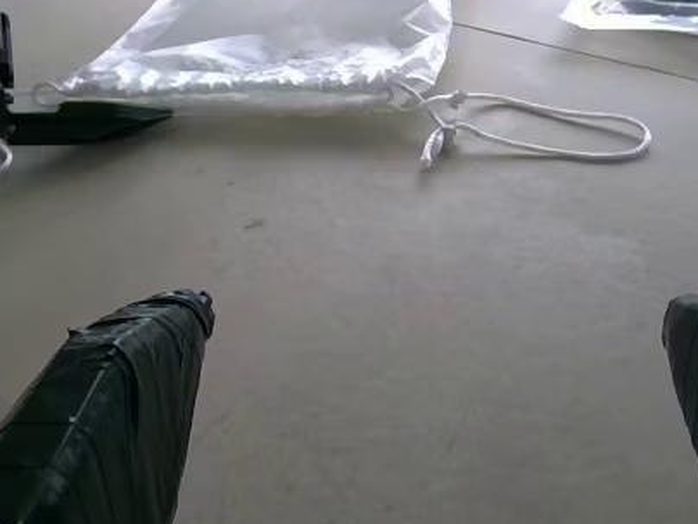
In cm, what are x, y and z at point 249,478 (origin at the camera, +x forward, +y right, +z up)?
(18.8, -2.7, -5.9)

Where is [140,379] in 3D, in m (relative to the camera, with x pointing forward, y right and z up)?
(0.077, -0.023, -0.013)

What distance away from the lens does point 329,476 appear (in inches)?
7.35

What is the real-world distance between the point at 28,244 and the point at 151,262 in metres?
0.055

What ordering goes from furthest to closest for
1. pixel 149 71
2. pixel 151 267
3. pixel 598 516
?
pixel 149 71 → pixel 151 267 → pixel 598 516

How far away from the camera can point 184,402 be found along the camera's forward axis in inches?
3.67

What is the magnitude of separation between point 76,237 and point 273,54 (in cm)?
15.2

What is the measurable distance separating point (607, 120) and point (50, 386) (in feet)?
1.014

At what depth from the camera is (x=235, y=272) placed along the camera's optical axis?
0.255 meters

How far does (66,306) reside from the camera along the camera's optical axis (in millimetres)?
246

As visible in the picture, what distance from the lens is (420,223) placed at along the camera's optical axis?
271mm

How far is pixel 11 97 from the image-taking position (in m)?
0.312

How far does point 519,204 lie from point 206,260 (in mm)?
126

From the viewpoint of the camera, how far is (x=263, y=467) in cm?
19.0

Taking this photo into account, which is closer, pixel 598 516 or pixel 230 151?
pixel 598 516

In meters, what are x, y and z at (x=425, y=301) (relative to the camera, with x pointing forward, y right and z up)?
(0.236, 0.026, -0.014)

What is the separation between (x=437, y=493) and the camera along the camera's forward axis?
18.0 cm

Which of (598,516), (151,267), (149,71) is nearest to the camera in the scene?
(598,516)

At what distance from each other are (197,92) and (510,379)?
21.4 centimetres

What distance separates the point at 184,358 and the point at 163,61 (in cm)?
30.8

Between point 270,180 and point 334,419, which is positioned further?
point 270,180

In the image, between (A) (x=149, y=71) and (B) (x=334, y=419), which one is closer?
(B) (x=334, y=419)

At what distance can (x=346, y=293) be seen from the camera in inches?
9.56
